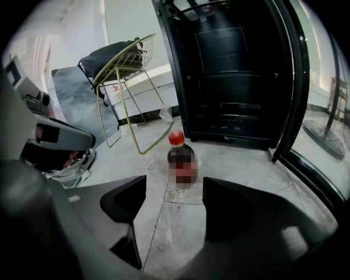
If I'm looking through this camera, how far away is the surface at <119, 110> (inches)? Maybe 34 in.
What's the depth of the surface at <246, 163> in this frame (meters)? Approximately 0.22 m.
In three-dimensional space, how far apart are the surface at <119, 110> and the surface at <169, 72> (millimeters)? Approximately 723 mm.
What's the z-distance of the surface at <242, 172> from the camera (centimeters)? Somewhere near 20 cm.
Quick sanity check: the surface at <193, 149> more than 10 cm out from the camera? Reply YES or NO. YES.
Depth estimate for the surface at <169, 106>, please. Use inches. About 29 in from the camera.
